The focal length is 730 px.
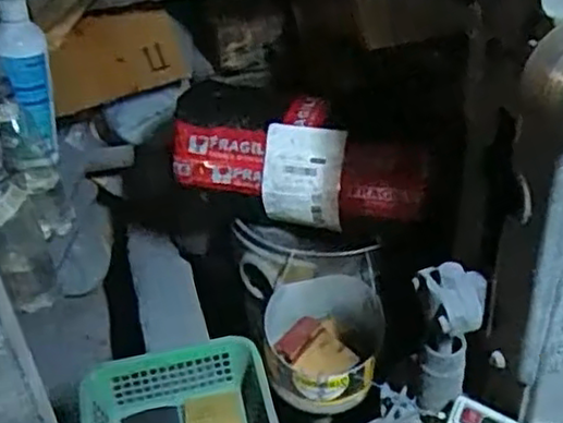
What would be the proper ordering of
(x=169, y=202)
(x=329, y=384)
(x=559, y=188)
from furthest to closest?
(x=169, y=202) > (x=329, y=384) > (x=559, y=188)

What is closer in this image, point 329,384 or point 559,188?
point 559,188

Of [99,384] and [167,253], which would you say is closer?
[99,384]

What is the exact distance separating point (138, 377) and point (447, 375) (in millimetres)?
385

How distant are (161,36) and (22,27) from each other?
10.04 inches

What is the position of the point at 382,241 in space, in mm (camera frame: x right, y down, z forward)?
(127, 38, 907)

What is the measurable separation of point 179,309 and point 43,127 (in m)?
0.384

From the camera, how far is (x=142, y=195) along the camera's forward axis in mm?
1258

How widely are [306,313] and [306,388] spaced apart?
0.128 metres

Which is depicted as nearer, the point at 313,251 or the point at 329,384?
the point at 329,384

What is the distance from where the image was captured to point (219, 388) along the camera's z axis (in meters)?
0.918

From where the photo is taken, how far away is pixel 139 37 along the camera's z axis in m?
1.032

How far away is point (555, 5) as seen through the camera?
0.476m

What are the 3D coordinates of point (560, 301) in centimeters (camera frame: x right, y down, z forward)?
(24.6, 7.9, 63.0)

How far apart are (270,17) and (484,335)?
0.564m

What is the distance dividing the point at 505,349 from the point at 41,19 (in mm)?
662

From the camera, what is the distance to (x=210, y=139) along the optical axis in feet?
3.002

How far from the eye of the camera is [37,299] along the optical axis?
0.774 meters

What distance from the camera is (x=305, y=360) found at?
89.5cm

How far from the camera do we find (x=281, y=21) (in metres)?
1.052

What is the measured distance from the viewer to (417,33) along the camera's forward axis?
103.2 cm

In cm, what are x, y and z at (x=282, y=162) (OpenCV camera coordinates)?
(0.2, -5.7, 88.4)

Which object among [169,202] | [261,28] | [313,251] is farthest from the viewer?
[169,202]
